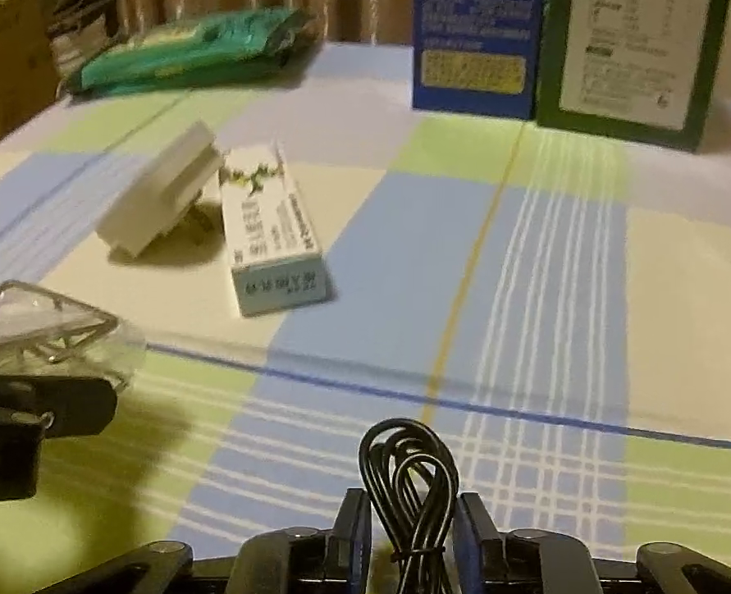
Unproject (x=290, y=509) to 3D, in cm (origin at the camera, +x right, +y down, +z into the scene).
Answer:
(-2.4, 6.6, 18.5)

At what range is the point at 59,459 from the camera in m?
0.20

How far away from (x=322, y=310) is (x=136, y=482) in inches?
4.21

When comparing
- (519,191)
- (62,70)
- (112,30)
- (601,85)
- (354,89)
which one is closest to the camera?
(519,191)

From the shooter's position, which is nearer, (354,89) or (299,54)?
(354,89)

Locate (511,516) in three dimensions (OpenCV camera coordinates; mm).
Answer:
(45, 68, 179)

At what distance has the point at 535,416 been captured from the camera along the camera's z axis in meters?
0.21

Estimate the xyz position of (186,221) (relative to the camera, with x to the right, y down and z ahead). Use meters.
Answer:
(-0.097, -0.042, 0.323)

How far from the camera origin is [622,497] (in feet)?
0.59

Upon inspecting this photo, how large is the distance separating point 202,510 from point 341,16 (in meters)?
1.30

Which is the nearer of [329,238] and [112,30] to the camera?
[329,238]

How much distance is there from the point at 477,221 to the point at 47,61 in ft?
3.97

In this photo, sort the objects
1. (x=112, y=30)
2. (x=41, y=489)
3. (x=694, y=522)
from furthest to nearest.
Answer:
(x=112, y=30) > (x=41, y=489) > (x=694, y=522)

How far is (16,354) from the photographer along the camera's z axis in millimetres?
169

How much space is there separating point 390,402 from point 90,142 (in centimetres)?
34.2

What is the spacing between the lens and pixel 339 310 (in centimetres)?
26.1

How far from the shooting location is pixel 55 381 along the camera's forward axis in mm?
160

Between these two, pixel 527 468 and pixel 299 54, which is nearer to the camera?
pixel 527 468

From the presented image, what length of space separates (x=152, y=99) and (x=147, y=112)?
0.098 feet

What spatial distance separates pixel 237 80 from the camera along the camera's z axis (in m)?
0.50

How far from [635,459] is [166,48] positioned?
18.81 inches

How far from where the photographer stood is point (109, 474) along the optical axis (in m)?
0.20

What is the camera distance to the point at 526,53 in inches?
15.41
